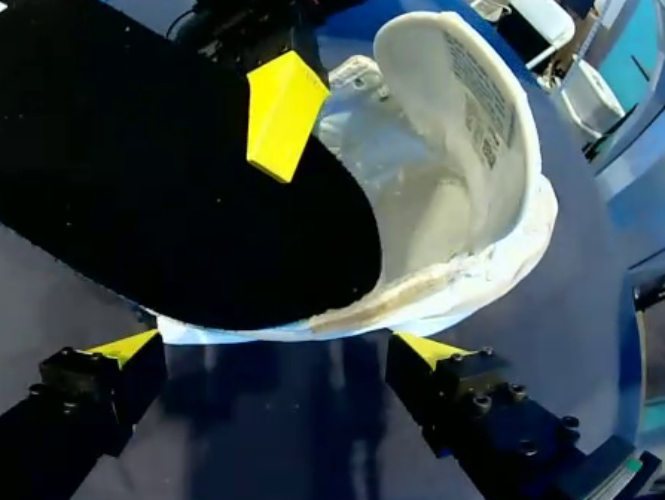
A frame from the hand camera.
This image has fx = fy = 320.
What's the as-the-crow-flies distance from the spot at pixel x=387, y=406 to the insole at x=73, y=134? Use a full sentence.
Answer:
The straight-line distance between the spot at pixel x=387, y=406 and the insole at x=73, y=134 is 202 mm.
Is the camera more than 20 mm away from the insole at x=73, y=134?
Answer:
Yep.
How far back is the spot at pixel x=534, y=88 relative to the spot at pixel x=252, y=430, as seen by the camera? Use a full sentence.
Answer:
The spot at pixel x=534, y=88 is farther from the camera than the spot at pixel x=252, y=430 by 179 mm.
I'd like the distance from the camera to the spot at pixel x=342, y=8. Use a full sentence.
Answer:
The camera sees the spot at pixel x=342, y=8 at a depth of 123 mm.
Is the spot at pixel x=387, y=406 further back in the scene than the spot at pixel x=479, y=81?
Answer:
Yep.
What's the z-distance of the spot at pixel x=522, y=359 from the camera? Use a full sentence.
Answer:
In camera coordinates, the spot at pixel x=522, y=359 has a depth of 205 mm.
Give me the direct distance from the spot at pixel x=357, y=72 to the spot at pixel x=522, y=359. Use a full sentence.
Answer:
The spot at pixel x=522, y=359 lies at a distance from the spot at pixel x=357, y=72 of about 232 mm.
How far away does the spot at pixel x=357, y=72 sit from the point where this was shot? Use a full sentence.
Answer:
From the viewpoint of this photo, the spot at pixel x=357, y=72 is 107 mm away.
